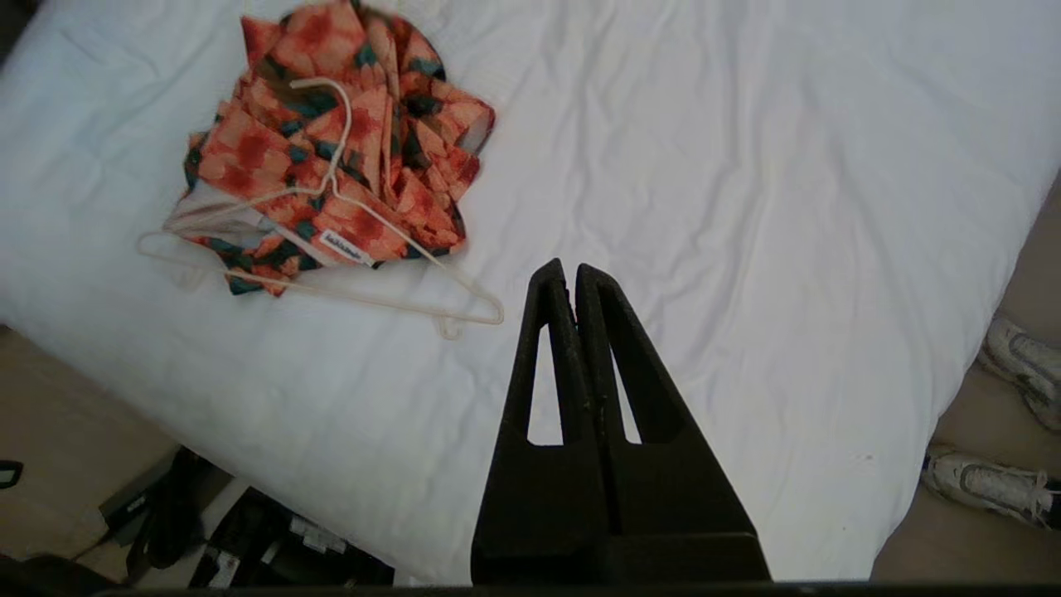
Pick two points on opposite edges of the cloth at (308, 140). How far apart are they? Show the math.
True size ≈ 28.3 cm
Endpoints: (217, 113), (467, 187)
Size in the image = sqrt((467 - 217)^2 + (187 - 113)^2) = 261 px
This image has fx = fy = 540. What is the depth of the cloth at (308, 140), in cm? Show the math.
Depth = focal length * true size / size in the image = 540 * 28.3 / 261 = 58.6 cm
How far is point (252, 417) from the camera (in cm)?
60.0
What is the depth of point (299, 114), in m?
0.585
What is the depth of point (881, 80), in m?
0.611
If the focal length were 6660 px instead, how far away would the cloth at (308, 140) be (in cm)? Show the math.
Depth = focal length * true size / size in the image = 6660 * 28.3 / 261 = 722.1 cm
